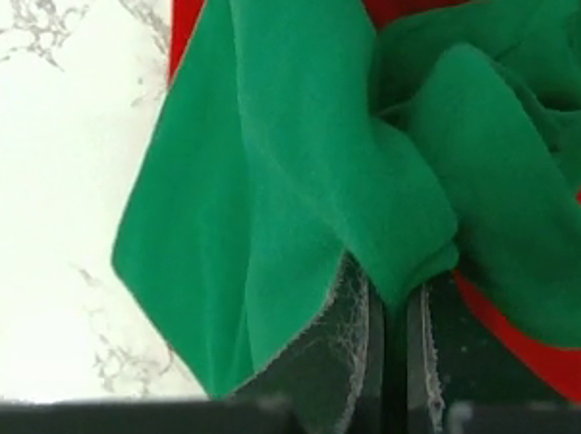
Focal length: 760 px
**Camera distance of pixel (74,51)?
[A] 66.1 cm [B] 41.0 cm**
B

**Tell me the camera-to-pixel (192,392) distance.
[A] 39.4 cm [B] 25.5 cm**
A

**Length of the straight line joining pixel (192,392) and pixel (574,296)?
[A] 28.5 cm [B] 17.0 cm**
A

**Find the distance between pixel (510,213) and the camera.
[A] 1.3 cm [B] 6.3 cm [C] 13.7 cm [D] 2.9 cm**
C

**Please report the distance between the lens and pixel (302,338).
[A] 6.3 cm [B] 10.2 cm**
B

